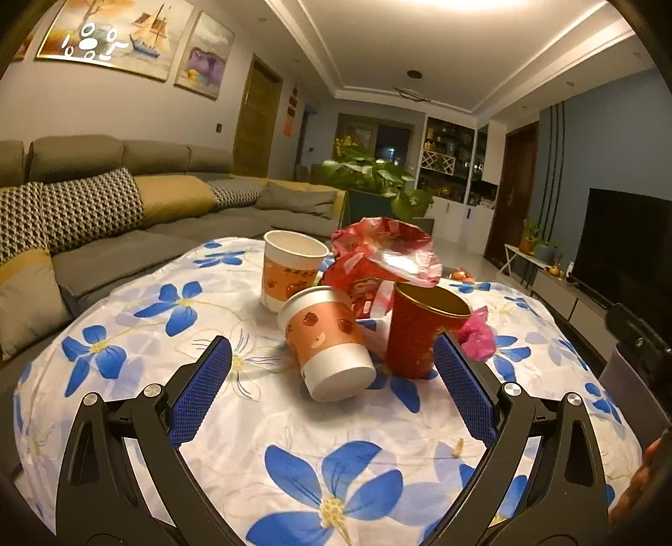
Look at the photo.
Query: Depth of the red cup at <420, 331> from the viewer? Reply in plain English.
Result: The depth of the red cup at <420, 331> is 8.2 inches.
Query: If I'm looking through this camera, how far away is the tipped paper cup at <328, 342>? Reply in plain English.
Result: In camera coordinates, the tipped paper cup at <328, 342> has a depth of 7.1 inches.
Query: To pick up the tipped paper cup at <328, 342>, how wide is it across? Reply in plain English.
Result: Measured across, the tipped paper cup at <328, 342> comes to 2.2 inches.
